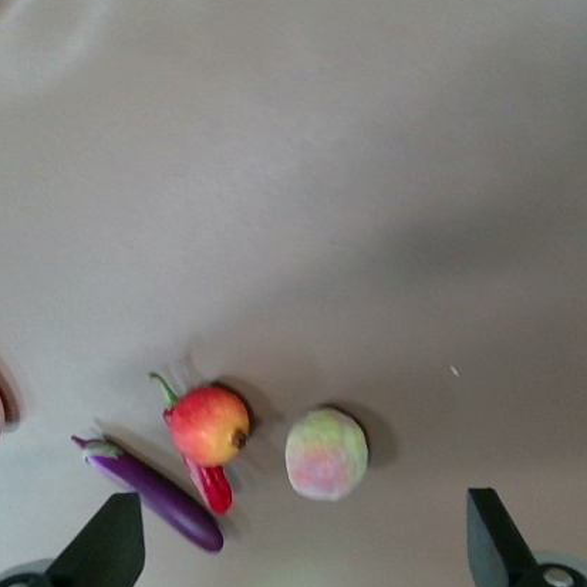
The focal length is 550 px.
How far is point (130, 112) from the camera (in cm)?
46.8
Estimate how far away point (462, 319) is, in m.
0.411
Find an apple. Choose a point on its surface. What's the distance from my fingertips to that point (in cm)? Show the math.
Where the fingertips would meet: at (305, 499), depth ≈ 16.4 cm
Apple: at (206, 421), depth ≈ 52.8 cm
Ahead = object depth - fingertip depth = 52.8 - 16.4 = 36.4 cm
Right of the fingertips ≈ -11.9 cm
Down from the fingertips ≈ 5.7 cm
Distance = √(ahead² + right² + down²) = √(36.4² + (-11.9)² + 5.7²) = 38.7 cm
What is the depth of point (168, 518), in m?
0.690
